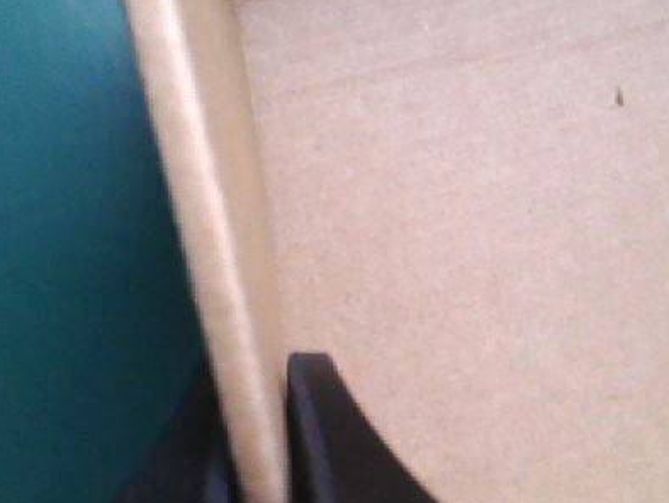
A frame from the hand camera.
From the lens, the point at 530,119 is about 19 cm away.
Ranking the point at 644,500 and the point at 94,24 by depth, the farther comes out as the point at 644,500.
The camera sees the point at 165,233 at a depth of 18 cm.
